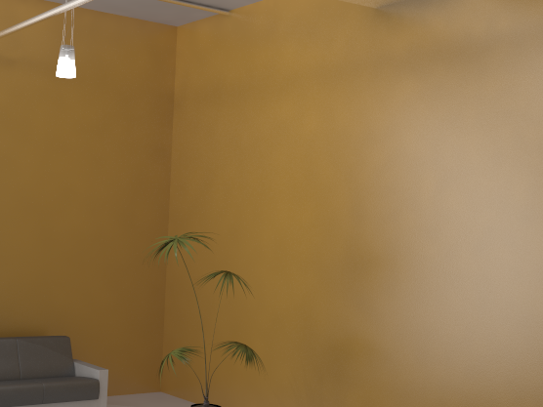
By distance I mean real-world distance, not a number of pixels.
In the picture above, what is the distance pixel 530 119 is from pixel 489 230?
924 mm

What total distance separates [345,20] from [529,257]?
2976mm

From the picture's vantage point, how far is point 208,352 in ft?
32.3

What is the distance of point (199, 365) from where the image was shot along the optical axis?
995 cm

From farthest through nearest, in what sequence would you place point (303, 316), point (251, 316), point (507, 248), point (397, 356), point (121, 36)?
point (121, 36)
point (251, 316)
point (303, 316)
point (397, 356)
point (507, 248)

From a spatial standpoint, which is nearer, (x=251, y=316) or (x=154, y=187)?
(x=251, y=316)

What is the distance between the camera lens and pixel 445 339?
23.9 feet

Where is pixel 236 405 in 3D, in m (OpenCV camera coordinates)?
(-0.38, 2.15, 9.38)

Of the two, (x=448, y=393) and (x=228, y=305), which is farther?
(x=228, y=305)

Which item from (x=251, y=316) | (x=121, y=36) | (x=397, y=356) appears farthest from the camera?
(x=121, y=36)

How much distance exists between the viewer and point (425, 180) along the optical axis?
7530mm

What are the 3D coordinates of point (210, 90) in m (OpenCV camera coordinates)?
(-0.71, -1.33, 10.06)

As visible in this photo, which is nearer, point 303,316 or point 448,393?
point 448,393

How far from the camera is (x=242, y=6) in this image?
965 centimetres

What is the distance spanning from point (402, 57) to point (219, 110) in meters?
2.77

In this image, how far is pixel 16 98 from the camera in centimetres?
933

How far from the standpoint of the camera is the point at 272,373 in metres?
8.95

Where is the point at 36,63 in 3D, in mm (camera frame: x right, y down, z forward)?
(-2636, -1566, 9486)

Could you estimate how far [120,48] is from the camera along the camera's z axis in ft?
33.4

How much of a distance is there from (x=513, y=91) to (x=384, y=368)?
264 cm

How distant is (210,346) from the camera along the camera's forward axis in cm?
981

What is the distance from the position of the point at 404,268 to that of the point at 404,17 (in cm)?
223

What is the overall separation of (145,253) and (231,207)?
1.44m
